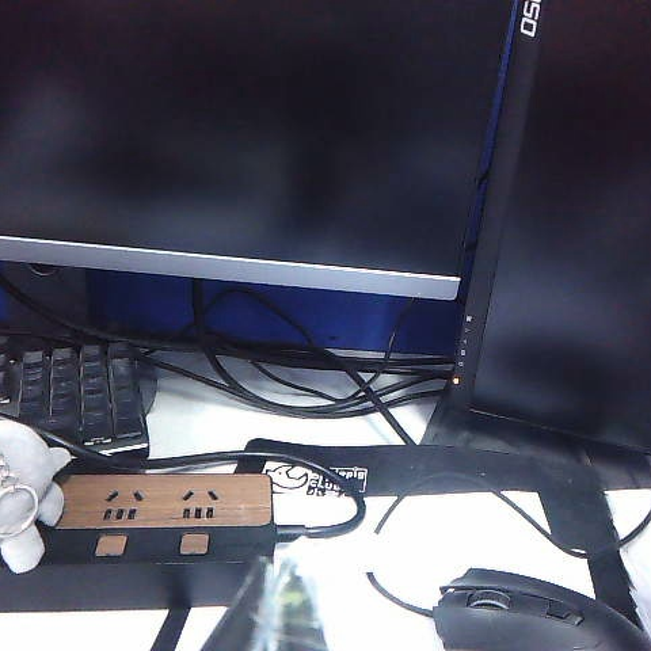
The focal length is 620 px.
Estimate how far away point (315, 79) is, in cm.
35.3
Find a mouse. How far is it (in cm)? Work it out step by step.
Pixel: (488, 610)
Edge pixels: (433, 609), (612, 609)
Span in the image = 612 - 433 = 179 px
True span ≈ 8.8 cm
Depth = focal length · true span / span in the image = 620 · 8.8 / 179 = 30.5 cm
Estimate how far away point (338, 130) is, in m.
0.366
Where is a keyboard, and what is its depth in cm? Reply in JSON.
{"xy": [87, 393], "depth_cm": 41.6}
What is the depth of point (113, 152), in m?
0.369
